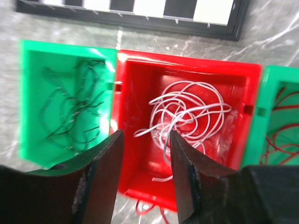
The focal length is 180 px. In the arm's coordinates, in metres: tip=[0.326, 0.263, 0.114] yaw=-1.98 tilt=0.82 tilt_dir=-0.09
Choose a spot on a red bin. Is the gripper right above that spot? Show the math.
Red bin: pixel (135, 88)
Spot straight below the gripper: (172, 118)
Offset right in the image ≈ -0.027 m
Offset up in the image ≈ 0.037 m
Image right, in the arm's axes = (cos(yaw), sin(yaw)) = (cos(-1.98), sin(-1.98)) = (-0.398, -0.917)
Image up, in the arm's axes = (-sin(yaw), cos(yaw)) = (0.917, -0.398)
Move = offset right · image right + offset up · image up = -0.027 · (-0.398, -0.917) + 0.037 · (0.917, -0.398) = (0.045, 0.010) m
New position = tip + move = (0.326, 0.263) + (0.045, 0.010) = (0.371, 0.273) m
Length of the move = √(0.045² + 0.010²) = 0.046 m
Lined up (within 0.02 m)? 0.046 ≥ 0.02, so no
